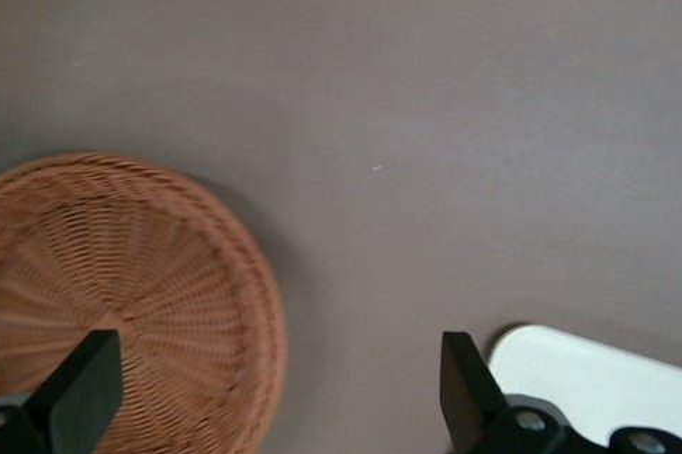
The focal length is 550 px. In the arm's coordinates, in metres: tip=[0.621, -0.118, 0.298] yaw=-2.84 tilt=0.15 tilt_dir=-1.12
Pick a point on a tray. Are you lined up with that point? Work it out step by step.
Tray: pixel (640, 381)
Going straight down, the gripper lands at: (317, 218)
Gap right in the picture ≈ 0.270 m
Gap up in the picture ≈ -0.141 m
Picture right, in the arm's axes = (cos(yaw), sin(yaw)) = (cos(-2.84), sin(-2.84)) = (-0.955, -0.297)
Picture up, in the arm's axes = (-sin(yaw), cos(yaw)) = (0.297, -0.955)
Move = gap right × picture right + gap up × picture up = 0.270 × (-0.955, -0.297) + (-0.141) × (0.297, -0.955) = (-0.300, 0.054) m
Goal = tip + move = (0.621, -0.118) + (-0.300, 0.054) = (0.321, -0.064) m
Distance to move = √((-0.300)² + 0.054²) = 0.305 m
Lined up (within 0.02 m)? 0.305 ≥ 0.02, so no
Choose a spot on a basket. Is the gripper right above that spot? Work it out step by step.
Basket: pixel (85, 269)
Going straight down, the gripper lands at: (317, 218)
Gap right in the picture ≈ -0.191 m
Gap up in the picture ≈ -0.039 m
Picture right, in the arm's axes = (cos(yaw), sin(yaw)) = (cos(-2.84), sin(-2.84)) = (-0.955, -0.297)
Picture up, in the arm's axes = (-sin(yaw), cos(yaw)) = (0.297, -0.955)
Move = gap right × picture right + gap up × picture up = -0.191 × (-0.955, -0.297) + (-0.039) × (0.297, -0.955) = (0.171, 0.094) m
Goal = tip + move = (0.621, -0.118) + (0.171, 0.094) = (0.792, -0.024) m
Distance to move = √(0.171² + 0.094²) = 0.195 m
Lined up (within 0.02 m)? 0.195 ≥ 0.02, so no
